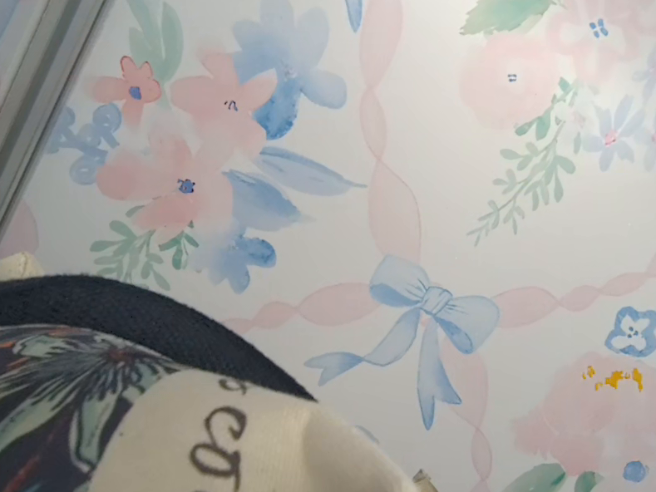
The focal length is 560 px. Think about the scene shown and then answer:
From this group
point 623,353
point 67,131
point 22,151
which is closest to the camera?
point 22,151

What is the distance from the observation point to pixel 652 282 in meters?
0.543

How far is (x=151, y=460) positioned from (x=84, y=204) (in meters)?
0.478

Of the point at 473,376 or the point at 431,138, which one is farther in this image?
the point at 473,376

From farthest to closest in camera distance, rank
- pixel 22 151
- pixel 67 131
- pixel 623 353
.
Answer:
pixel 623 353 > pixel 67 131 > pixel 22 151

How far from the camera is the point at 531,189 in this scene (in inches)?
20.56

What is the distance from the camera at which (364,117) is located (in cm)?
50.8

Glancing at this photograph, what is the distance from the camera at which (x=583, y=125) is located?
504mm

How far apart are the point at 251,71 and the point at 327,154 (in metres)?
0.095

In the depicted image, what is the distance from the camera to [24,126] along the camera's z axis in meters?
0.467

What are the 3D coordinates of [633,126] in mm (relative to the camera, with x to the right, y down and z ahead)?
(291, -106, 502)

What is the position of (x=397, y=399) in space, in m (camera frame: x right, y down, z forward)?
(0.076, 0.152, 0.586)

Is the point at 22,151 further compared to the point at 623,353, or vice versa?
the point at 623,353

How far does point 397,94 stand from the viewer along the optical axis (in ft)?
1.646

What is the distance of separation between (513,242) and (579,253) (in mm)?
69

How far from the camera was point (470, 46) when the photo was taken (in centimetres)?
48.8

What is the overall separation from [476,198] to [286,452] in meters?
0.454

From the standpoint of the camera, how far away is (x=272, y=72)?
0.499 meters

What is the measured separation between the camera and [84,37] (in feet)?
1.519

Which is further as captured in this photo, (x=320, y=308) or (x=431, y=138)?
(x=320, y=308)

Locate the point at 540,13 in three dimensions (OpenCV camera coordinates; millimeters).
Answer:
(189, -193, 478)

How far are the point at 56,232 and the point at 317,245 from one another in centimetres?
24.1

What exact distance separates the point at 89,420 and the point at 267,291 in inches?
17.52
